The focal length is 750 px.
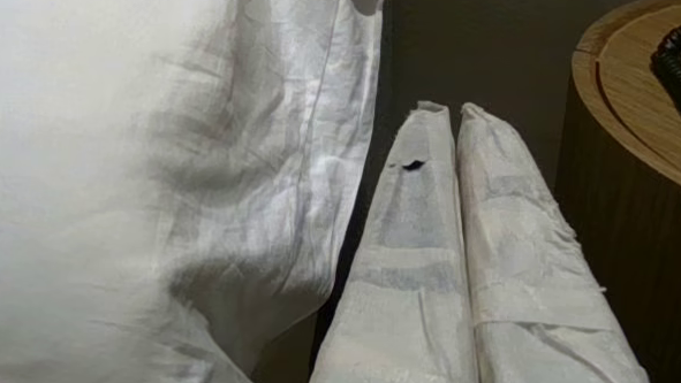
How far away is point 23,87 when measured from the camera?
346 millimetres

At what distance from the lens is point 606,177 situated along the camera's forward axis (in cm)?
43.3

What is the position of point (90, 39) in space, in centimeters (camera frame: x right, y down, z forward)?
(-12.1, -7.5, 37.0)

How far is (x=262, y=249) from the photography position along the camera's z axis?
1.186 ft

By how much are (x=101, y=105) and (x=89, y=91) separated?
1.1 cm

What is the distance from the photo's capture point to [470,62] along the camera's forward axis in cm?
82.2

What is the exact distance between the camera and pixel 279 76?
451 millimetres

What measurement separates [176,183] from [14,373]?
0.098 m

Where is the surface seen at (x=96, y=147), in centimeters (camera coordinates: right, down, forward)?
(-10.3, -1.9, 32.5)

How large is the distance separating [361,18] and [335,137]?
0.276 feet

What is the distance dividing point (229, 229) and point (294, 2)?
18.4 centimetres

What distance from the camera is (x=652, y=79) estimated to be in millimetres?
491

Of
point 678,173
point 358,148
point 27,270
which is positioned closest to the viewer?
point 27,270

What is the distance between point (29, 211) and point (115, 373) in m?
0.075

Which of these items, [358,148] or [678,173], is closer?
[678,173]

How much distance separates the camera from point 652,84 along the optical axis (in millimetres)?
484

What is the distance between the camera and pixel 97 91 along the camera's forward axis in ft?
1.137

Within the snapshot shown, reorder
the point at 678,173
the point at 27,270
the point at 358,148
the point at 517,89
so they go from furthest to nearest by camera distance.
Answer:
the point at 517,89
the point at 358,148
the point at 678,173
the point at 27,270

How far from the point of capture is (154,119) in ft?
1.117

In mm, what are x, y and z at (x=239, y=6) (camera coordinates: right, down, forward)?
(-56, -104, 418)

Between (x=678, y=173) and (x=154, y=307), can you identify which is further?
(x=678, y=173)

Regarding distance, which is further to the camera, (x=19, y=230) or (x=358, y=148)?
(x=358, y=148)

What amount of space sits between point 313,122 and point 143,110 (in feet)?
0.443
